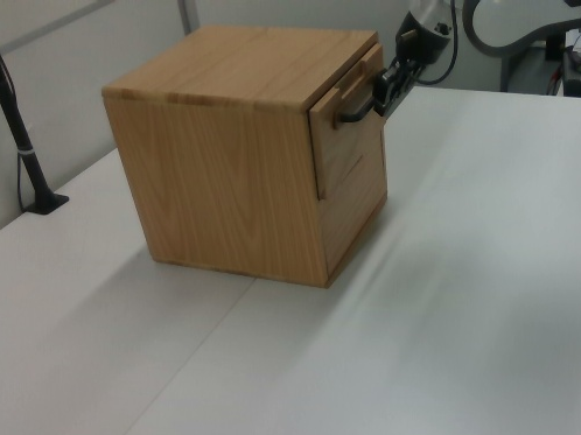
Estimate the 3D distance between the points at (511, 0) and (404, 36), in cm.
21.9
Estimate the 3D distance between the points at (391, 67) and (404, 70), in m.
0.022
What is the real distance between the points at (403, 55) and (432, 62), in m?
0.047
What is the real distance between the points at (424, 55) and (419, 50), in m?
0.011
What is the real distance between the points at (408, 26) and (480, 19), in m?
0.176
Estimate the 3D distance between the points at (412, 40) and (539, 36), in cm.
21.7
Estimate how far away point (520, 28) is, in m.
0.890
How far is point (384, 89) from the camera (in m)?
1.097
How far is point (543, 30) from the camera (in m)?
0.891
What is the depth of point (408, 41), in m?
1.054
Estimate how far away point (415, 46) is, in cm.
105.2
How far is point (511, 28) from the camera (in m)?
0.891
